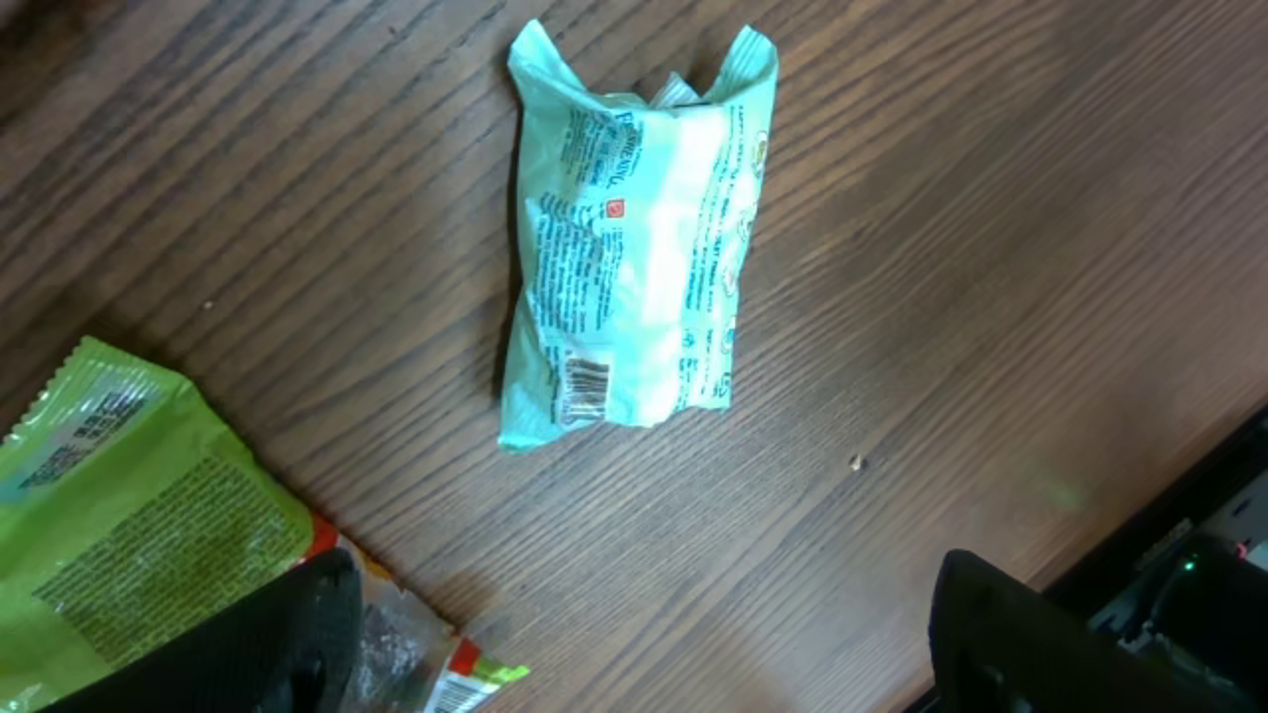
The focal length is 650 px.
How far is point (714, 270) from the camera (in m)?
0.192
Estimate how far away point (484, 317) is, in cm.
20.6
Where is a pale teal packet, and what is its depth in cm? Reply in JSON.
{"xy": [640, 171], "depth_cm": 16.4}
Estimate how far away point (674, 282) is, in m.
0.188
